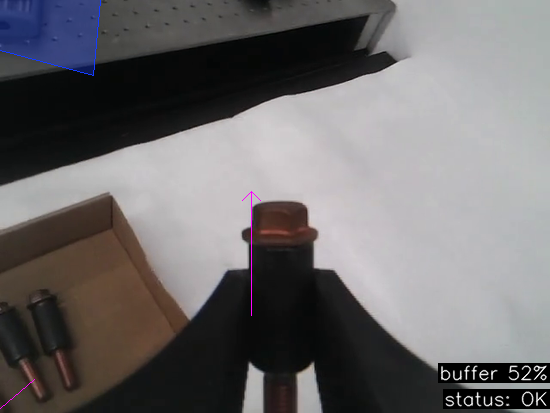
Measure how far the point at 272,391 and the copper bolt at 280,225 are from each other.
4.1 centimetres

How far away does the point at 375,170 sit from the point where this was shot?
52.1 centimetres

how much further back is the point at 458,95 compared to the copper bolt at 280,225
54.3 centimetres

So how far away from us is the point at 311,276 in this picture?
10.6 centimetres

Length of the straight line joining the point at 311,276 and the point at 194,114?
40.7 centimetres

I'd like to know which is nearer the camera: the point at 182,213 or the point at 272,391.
the point at 272,391

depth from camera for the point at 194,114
48.6 centimetres

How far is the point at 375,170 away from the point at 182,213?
24.6 centimetres

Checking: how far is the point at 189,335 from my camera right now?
8.2 centimetres

